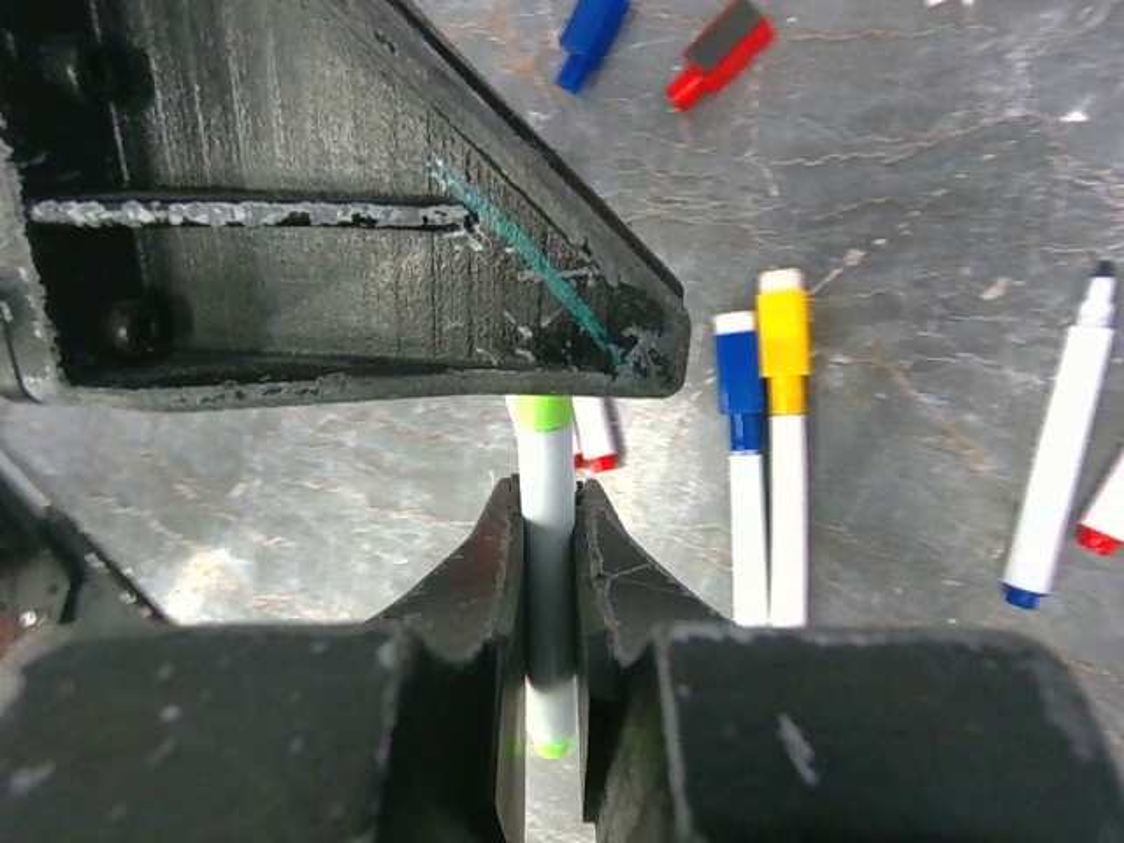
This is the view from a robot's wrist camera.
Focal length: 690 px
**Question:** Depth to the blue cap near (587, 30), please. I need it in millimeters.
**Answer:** 218 millimeters or so.

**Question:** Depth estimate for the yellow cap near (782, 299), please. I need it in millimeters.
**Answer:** Depth: 191 millimeters.

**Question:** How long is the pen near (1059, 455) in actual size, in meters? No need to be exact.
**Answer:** 0.09 meters end to end.

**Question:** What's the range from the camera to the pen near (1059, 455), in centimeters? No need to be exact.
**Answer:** Maybe 17 centimeters.

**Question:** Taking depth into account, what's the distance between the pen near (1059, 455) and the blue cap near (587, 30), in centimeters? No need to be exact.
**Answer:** Roughly 18 centimeters.

